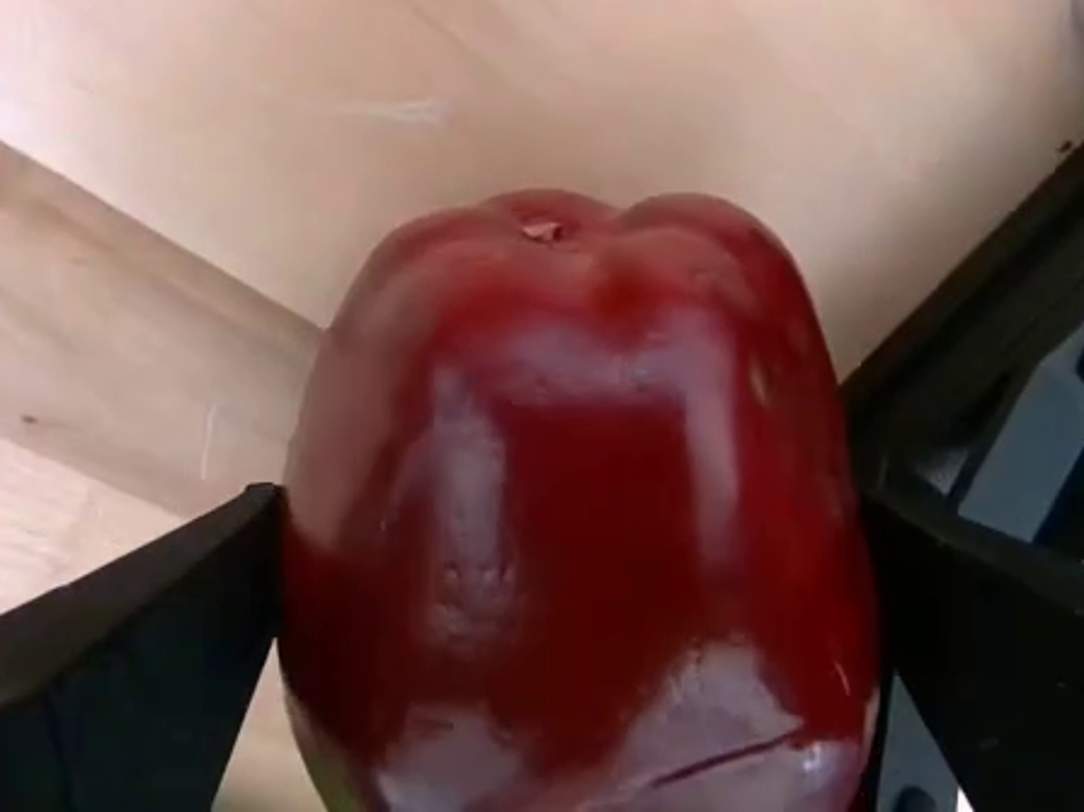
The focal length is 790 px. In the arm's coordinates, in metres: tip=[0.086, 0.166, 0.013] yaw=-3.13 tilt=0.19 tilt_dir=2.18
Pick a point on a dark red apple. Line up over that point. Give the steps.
Dark red apple: at (573, 507)
Going straight down, the gripper lands at: (582, 516)
Error right in the image ≈ -0.007 m
Error up in the image ≈ 0.024 m
Image right, in the arm's axes = (cos(yaw), sin(yaw)) = (cos(-3.13), sin(-3.13)) = (-1.000, -0.012)
Image up, in the arm's axes = (-sin(yaw), cos(yaw)) = (0.012, -1.000)
Move = error right × image right + error up × image up = -0.007 × (-1.000, -0.012) + 0.024 × (0.012, -1.000) = (0.007, -0.024) m
Goal = tip + move = (0.086, 0.166) + (0.007, -0.024) = (0.093, 0.142) m
Distance to move = √(0.007² + (-0.024)²) = 0.025 m
Lined up before moving (within 0.02 m)? 0.025 ≥ 0.02, so no
